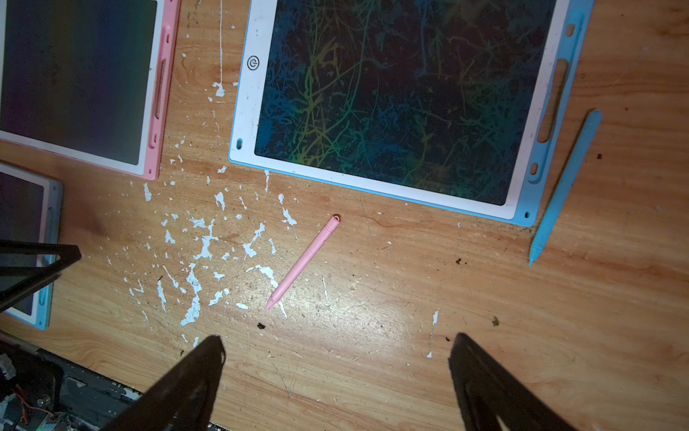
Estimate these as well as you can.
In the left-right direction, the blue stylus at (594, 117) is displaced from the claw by 19.5 centimeters right.
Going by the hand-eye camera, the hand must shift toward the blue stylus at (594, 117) up.
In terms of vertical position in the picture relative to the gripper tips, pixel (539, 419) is further down.
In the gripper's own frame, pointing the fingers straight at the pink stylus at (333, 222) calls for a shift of 0.6 centimeters left and 2.2 centimeters down.
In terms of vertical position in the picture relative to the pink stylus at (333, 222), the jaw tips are further down.
